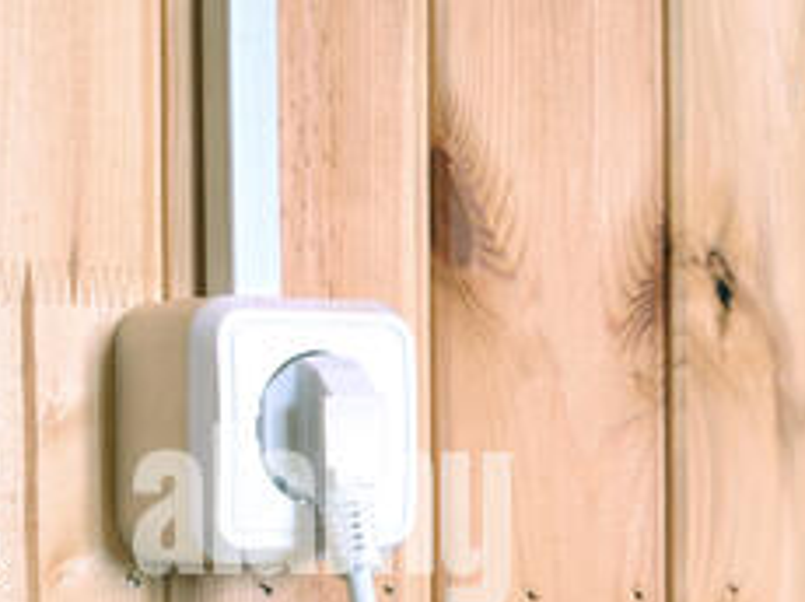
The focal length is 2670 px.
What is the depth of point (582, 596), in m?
0.837
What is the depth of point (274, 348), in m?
0.744
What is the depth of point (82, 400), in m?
0.774
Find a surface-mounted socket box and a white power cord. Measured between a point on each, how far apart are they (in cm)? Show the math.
Surface-mounted socket box: at (218, 428), depth ~ 73.7 cm
White power cord: at (348, 523), depth ~ 74.3 cm
Gap across the image ~ 4.4 cm
Depth gap = 74.3 - 73.7 = 0.6 cm
Straight-line distance = sqrt(gap across the image**2 + depth gap**2) = sqrt(4.4**2 + 0.6**2) = 4.4 cm
